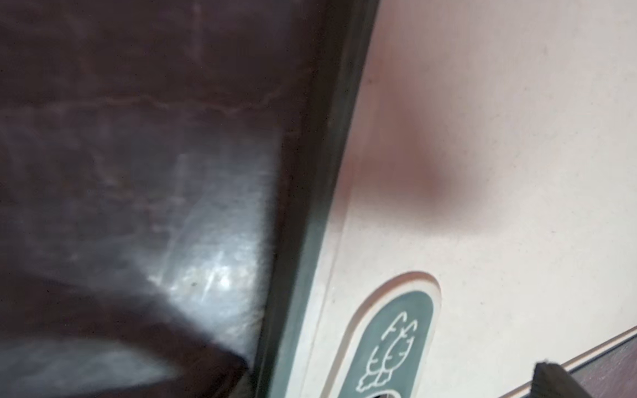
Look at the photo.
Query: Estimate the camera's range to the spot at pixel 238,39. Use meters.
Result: I'd say 0.068 m.
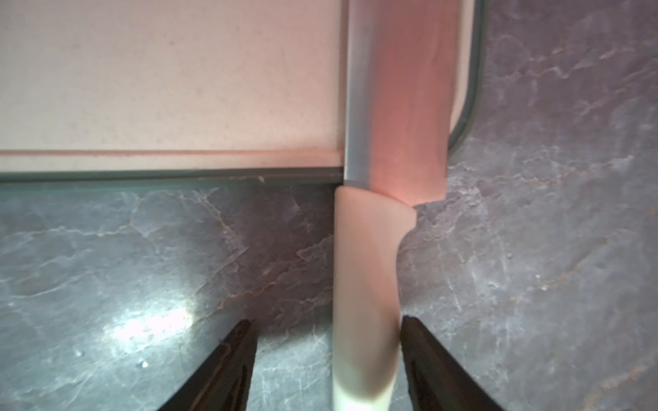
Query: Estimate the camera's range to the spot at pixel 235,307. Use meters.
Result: I'd say 0.095 m.
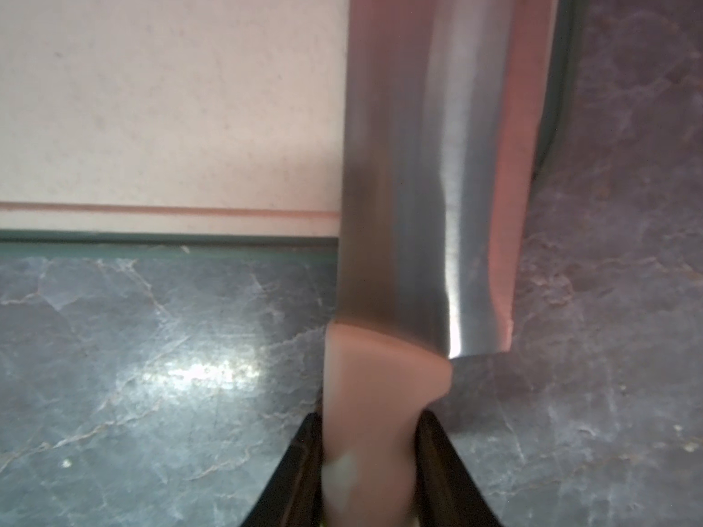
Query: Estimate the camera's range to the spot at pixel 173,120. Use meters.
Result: I'd say 0.076 m.
